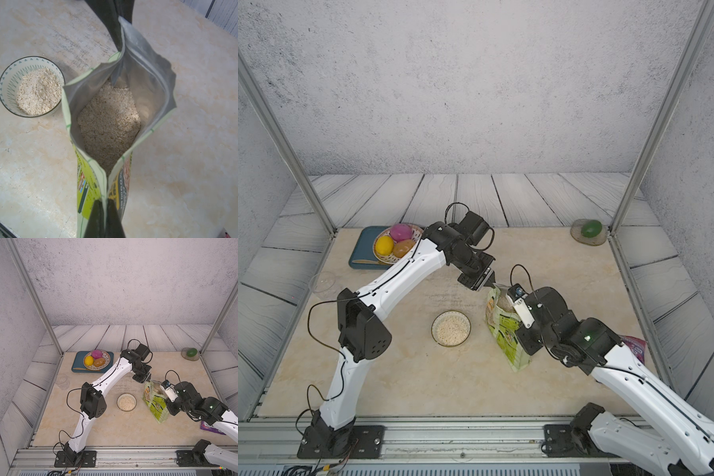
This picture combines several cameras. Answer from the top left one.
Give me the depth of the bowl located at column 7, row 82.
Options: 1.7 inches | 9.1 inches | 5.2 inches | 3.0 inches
9.1 inches
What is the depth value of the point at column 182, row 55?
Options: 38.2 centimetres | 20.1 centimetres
38.2 centimetres
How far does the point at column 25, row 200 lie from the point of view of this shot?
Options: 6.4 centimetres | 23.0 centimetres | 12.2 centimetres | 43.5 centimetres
23.0 centimetres
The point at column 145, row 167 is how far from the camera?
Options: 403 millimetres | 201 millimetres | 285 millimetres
285 millimetres
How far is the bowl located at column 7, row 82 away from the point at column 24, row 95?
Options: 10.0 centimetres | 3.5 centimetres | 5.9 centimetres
3.5 centimetres
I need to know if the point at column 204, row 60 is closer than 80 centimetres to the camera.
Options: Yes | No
Yes
